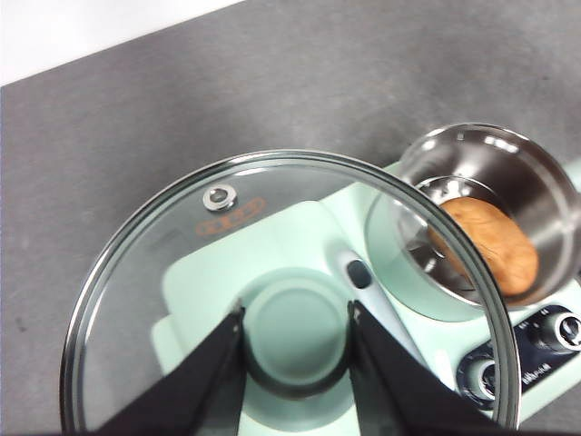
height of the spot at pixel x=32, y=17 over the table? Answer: Approx. 3.0 inches
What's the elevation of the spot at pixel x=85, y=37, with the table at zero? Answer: Approx. 1.0 inches
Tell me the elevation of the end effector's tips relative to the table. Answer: Approx. 12.1 inches
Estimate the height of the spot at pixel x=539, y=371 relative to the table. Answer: Approx. 2.3 inches
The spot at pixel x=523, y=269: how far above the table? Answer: Approx. 5.4 inches
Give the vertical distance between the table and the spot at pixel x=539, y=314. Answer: Approx. 2.3 inches
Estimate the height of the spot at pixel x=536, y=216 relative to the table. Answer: Approx. 4.3 inches
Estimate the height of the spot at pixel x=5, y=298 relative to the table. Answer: Approx. 0.0 inches
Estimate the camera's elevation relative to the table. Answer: Approx. 17.0 inches
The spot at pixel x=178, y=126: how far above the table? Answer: Approx. 0.0 inches
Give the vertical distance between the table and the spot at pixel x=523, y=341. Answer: Approx. 2.3 inches
